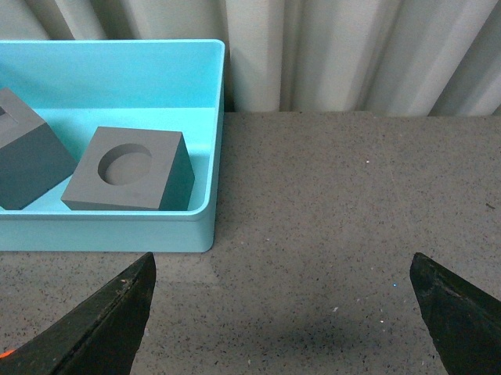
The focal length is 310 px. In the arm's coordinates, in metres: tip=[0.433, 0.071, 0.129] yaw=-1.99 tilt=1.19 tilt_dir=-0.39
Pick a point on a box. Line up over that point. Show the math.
Box: at (206, 227)
Going straight down, the gripper lands at: (270, 368)
Offset right in the image ≈ -0.054 m
Offset up in the image ≈ 0.100 m
Image right, in the arm's axes = (cos(yaw), sin(yaw)) = (cos(-1.99), sin(-1.99)) = (-0.407, -0.913)
Image up, in the arm's axes = (-sin(yaw), cos(yaw)) = (0.913, -0.407)
Move = offset right * image right + offset up * image up = -0.054 * (-0.407, -0.913) + 0.100 * (0.913, -0.407) = (0.113, 0.009) m
Goal = tip + move = (0.433, 0.071) + (0.113, 0.009) = (0.546, 0.080) m
Distance to move = sqrt(0.113^2 + 0.009^2) = 0.113 m
Lined up before moving (within 0.02 m)? 0.113 >= 0.02, so no
